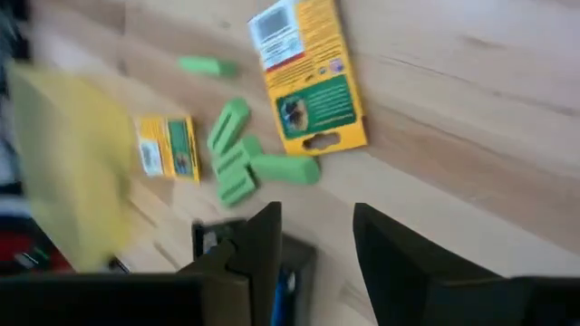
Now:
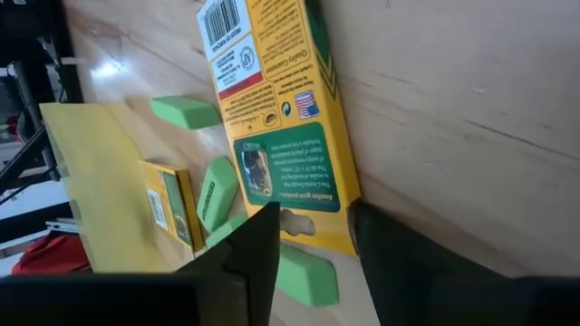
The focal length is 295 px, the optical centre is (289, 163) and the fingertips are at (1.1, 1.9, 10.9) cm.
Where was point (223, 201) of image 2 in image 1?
[237, 127]
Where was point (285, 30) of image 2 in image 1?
[323, 27]
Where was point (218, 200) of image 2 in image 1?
[233, 127]
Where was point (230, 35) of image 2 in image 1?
[280, 32]
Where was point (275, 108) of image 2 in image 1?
[313, 71]
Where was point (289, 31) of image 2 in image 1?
[326, 28]
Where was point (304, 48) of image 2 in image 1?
[336, 36]
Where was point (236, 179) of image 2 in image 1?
[250, 110]
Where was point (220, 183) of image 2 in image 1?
[237, 113]
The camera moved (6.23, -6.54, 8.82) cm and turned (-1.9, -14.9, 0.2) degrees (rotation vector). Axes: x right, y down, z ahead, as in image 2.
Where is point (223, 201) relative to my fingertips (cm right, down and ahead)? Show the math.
Match in image 1: (237, 127)
Lens distortion: small
Without the rotation = (237, 127) rotated by (1.9, 14.9, -0.2) degrees = (314, 118)
Parallax in x = 314 − 223 = 91 px
Pixels from centre = 314 − 289 = 25 px
Depth = (focal length × move right − pixels from centre × move ahead) ÷ parallax = (295 × 6.23 − 25 × 8.82) ÷ 91 = (1837.85 − 220.5) ÷ 91 = 1617.35 ÷ 91 = 17.8 cm
Right of the camera = (x − centre x) × depth ÷ focal length = (223 − 289) × 17.8 ÷ 295 = -4.0 cm
Down from the camera = (y − centre y) × depth ÷ focal length = (201 − 163) × 17.8 ÷ 295 = 2.3 cm
Offset = (right, down, depth) − fingertips = (-4.0, 2.3, 17.8) − (1.1, 1.9, 10.9) = (-5.1, 0.4, 6.9) cm
Between the fingers? no
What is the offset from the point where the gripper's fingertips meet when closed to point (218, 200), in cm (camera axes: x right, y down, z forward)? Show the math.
Match in image 1: (233, 127)
Lens distortion: small
Without the rotation = (233, 127) rotated by (1.9, 14.9, -0.2) degrees = (310, 118)
Parallax in x = 310 − 218 = 92 px
Pixels from centre = 310 − 289 = 21 px
Depth = (focal length × move right − pixels from centre × move ahead) ÷ parallax = (295 × 6.23 − 21 × 8.82) ÷ 92 = (1837.85 − 185.22) ÷ 92 = 1652.63 ÷ 92 = 18.0 cm
Right of the camera = (x − centre x) × depth ÷ focal length = (218 − 289) × 18.0 ÷ 295 = -4.3 cm
Down from the camera = (y − centre y) × depth ÷ focal length = (200 − 163) × 18.0 ÷ 295 = 2.3 cm
Offset = (right, down, depth) − fingertips = (-4.3, 2.3, 18.0) − (1.1, 1.9, 10.9) = (-5.4, 0.4, 7.1) cm
Between the fingers? no
